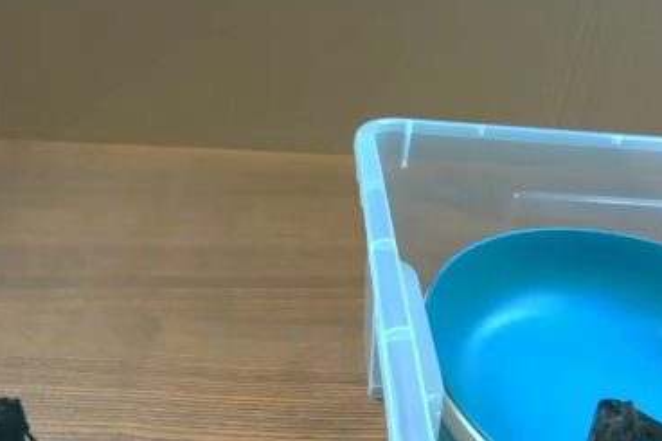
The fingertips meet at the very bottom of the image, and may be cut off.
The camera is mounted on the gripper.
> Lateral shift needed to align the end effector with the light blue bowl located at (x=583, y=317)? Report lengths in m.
0.158 meters right
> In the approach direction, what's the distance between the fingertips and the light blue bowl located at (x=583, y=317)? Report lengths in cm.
About 20.8 centimeters
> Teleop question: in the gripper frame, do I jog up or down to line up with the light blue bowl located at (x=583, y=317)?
Down
